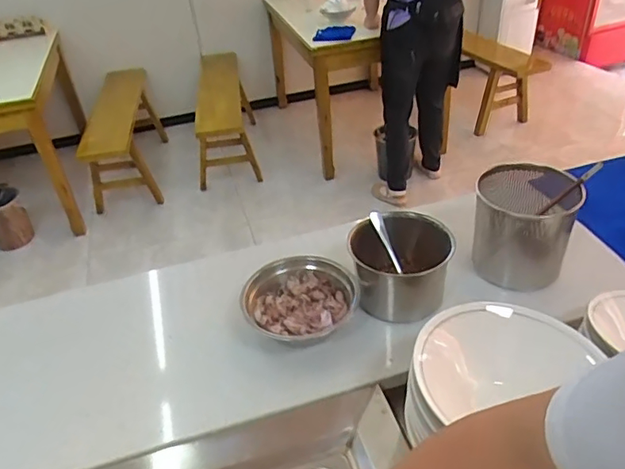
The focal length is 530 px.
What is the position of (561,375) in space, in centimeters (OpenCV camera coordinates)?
(28.7, 16.3, 61.2)

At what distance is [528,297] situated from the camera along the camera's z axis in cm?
81.3

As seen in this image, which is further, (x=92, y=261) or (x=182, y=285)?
(x=92, y=261)

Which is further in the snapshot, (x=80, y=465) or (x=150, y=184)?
(x=150, y=184)

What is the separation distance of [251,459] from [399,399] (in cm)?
21.3

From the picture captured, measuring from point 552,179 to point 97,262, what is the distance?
1.963 meters

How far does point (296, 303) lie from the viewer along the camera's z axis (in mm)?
799

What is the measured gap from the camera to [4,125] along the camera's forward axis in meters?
2.072

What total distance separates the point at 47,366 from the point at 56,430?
125 millimetres

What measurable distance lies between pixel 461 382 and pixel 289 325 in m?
0.253

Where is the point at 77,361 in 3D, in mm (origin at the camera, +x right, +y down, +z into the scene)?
(-351, 190, 792)

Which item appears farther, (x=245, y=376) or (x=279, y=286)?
(x=279, y=286)

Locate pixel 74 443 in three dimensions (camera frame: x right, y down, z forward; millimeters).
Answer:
(-304, 267, 677)

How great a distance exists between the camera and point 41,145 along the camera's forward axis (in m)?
2.219

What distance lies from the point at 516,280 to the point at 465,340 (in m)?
0.240

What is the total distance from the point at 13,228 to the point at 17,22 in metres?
0.939

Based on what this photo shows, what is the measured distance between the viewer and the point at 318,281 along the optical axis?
82.3 centimetres

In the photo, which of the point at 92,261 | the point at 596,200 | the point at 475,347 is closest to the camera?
the point at 475,347

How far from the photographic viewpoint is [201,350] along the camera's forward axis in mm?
749

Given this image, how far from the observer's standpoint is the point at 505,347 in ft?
2.089

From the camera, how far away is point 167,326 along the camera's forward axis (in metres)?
0.772

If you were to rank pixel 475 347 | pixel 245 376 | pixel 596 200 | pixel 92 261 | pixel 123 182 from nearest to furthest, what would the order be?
pixel 475 347, pixel 245 376, pixel 596 200, pixel 92 261, pixel 123 182

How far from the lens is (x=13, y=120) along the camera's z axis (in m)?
2.074
